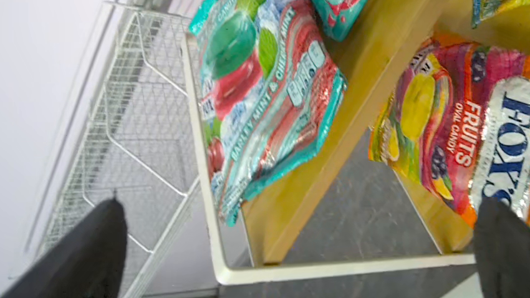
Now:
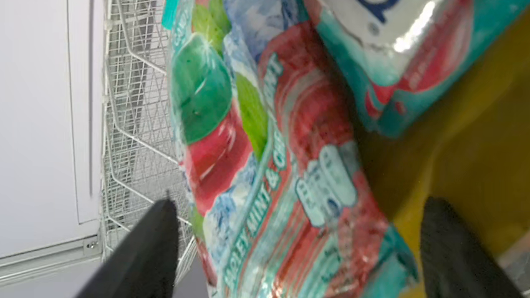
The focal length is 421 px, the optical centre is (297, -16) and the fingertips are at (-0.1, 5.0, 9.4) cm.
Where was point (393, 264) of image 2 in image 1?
[339, 87]
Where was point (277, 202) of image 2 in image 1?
[275, 98]
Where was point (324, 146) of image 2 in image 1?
[309, 47]
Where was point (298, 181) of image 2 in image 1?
[289, 83]
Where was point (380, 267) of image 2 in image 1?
[331, 97]
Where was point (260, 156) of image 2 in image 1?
[267, 76]
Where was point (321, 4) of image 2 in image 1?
out of view
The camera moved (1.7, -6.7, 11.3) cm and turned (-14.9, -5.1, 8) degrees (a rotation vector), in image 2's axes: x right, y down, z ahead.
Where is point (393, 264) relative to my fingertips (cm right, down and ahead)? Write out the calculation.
Match in image 1: (339, 87)
Lens distortion: small
Without the rotation = (339, 87) rotated by (14.9, 5.1, -8) degrees = (382, -33)
Shift in y = -33 − 264 = -297 px
Pixels from centre = -33 − (-16) = -17 px
Depth = (focal length × move down − pixels from centre × move ahead) / shift = (421 × (-6.7) − (-17) × 11.3) / (-297) = (-2820.7 − (-192.1)) / (-297) = -2628.6 / (-297) = 8.9 cm
Right of the camera ≈ 2.0 cm
Down from the camera ≈ 5.5 cm
From the fingertips = (right, down, depth) − fingertips = (2.0, 5.5, 8.9) − (-0.1, 5.0, 9.4) = (2.1, 0.5, -0.5) cm
Is that point where the fingertips would close? maybe
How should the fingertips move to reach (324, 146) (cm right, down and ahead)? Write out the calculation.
Match in image 1: (309, 47)
Lens distortion: small
Without the rotation = (309, 47) rotated by (14.9, 5.1, -8) degrees = (348, -68)
Shift in y = -68 − 146 = -214 px
Pixels from centre = -68 − (-16) = -52 px
Depth = (focal length × move down − pixels from centre × move ahead) / shift = (421 × (-6.7) − (-52) × 11.3) / (-214) = (-2820.7 − (-587.6)) / (-214) = -2233.1 / (-214) = 10.4 cm
Right of the camera ≈ 0.7 cm
Down from the camera ≈ 3.8 cm
From the fingertips = (right, down, depth) − fingertips = (0.7, 3.8, 10.4) − (-0.1, 5.0, 9.4) = (0.8, -1.2, 1.0) cm
Is that point where the fingertips would close? maybe
